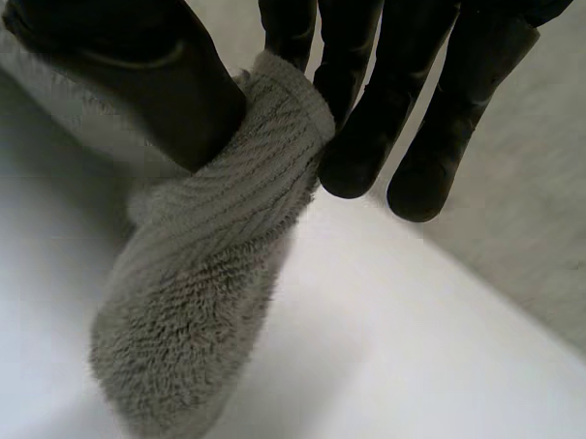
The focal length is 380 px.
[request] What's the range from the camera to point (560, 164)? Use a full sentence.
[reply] The camera is separated from point (560, 164) by 54.5 centimetres.
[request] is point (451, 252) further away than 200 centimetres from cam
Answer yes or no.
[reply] no
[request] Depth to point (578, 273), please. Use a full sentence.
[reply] The estimated depth of point (578, 273) from the camera is 55.2 centimetres.
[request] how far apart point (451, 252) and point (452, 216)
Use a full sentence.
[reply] The Euclidean distance from point (451, 252) to point (452, 216) measures 6.2 centimetres.
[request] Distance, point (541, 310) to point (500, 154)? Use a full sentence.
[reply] Measured point to point, point (541, 310) and point (500, 154) are 25.2 centimetres apart.
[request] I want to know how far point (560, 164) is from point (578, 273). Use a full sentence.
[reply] Point (560, 164) and point (578, 273) sit about 16.2 centimetres from each other.
